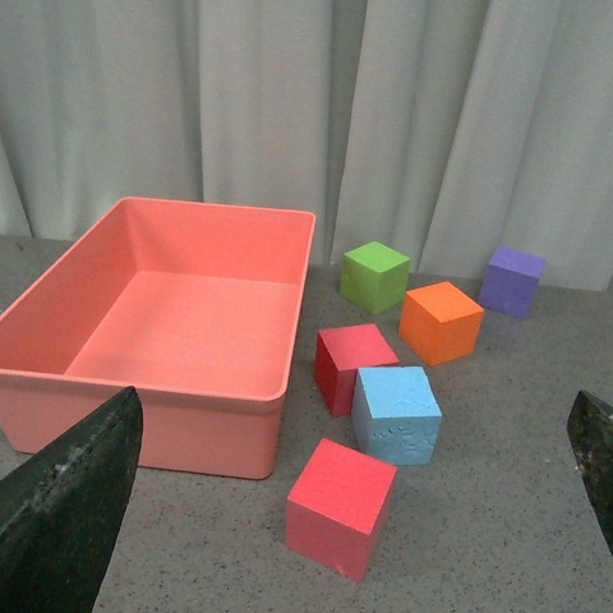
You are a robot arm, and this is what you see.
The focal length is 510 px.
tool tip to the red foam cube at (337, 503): 25.5 cm
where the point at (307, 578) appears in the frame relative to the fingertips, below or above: below
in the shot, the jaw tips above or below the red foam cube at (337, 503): above
